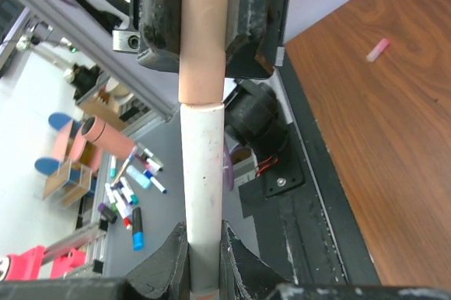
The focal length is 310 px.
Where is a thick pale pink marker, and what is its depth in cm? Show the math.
Location: (384, 43)
Endpoints: (368, 61), (387, 39)
Span in the image = sqrt((387 - 368)^2 + (61 - 39)^2) = 29 px
Physical span: about 4.4 cm
Depth = focal length * physical span / span in the image = 310 * 4.4 / 29 = 47.0 cm
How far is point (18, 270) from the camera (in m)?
0.811
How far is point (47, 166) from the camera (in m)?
2.324
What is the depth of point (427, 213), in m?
0.359
